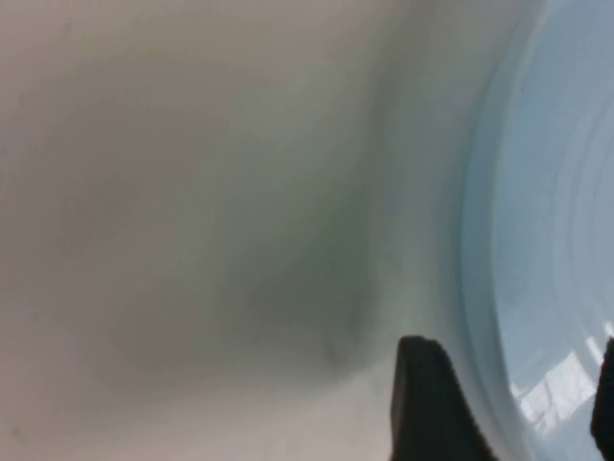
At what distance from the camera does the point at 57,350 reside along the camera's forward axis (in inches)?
4.29

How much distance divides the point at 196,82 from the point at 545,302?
0.099 metres

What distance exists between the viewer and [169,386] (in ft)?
0.375

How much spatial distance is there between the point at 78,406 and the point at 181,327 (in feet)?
0.075

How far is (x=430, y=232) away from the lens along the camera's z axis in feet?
0.452

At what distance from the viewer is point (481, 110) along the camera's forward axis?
143mm

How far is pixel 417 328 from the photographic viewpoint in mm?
136

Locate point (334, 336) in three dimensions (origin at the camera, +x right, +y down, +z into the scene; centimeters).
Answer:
(0.5, 2.2, 12.8)

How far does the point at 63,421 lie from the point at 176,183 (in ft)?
0.159

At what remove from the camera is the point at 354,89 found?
0.131 meters

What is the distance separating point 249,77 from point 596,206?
9.5 centimetres

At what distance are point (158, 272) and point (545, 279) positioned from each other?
9.4cm

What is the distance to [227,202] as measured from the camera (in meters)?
0.119

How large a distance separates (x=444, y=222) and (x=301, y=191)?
0.037 m

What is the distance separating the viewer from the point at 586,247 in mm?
151

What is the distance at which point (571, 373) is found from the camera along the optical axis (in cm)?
15.0

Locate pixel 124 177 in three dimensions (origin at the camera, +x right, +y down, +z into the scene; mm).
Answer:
(-35, -11, 112)

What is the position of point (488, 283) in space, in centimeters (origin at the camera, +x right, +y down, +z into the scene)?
(4.3, 1.1, 14.1)
